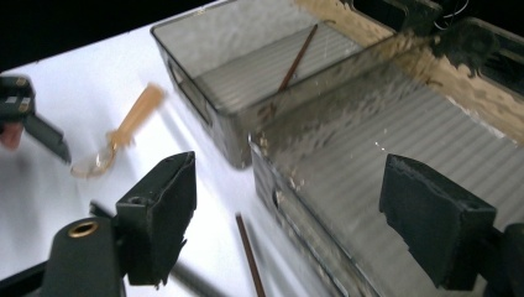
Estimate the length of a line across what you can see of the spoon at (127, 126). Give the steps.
True size: about 12.5 cm
Endpoints: (81, 177), (162, 90)
Size in the image = sqrt((162 - 81)^2 + (177 - 90)^2) = 119 px
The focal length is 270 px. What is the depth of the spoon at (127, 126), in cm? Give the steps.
Distance from the camera = focal length * true size / size in the image = 270 * 12.5 / 119 = 28.4 cm
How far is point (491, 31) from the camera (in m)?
0.251
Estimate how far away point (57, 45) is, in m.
0.412
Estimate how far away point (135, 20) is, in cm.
44.3
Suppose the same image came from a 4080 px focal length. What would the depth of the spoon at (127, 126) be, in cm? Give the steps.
Distance from the camera = focal length * true size / size in the image = 4080 * 12.5 / 119 = 428.6 cm
